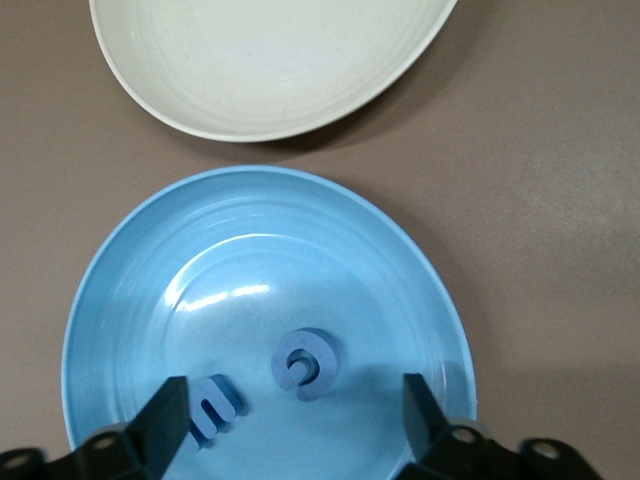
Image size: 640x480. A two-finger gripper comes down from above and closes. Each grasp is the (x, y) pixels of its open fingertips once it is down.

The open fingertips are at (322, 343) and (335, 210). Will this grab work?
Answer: No

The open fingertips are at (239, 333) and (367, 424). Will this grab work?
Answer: Yes

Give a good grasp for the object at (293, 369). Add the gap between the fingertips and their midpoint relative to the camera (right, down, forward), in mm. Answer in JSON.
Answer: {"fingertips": [[275, 318], [344, 408]], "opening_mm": 54, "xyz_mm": [-6, 58, 187]}

